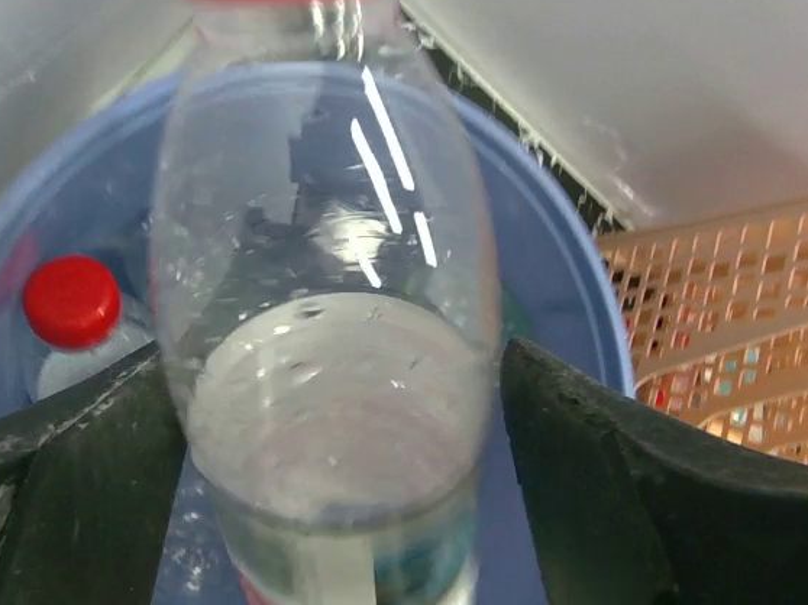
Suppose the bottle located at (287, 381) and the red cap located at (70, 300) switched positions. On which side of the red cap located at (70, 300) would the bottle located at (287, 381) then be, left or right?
Left.
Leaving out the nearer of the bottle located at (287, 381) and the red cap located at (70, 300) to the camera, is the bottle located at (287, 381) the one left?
No.
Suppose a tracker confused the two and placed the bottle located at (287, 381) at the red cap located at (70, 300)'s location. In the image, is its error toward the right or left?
Left.
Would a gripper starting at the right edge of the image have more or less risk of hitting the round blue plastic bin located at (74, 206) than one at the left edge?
Less.
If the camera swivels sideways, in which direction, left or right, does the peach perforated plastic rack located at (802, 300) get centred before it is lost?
Right.
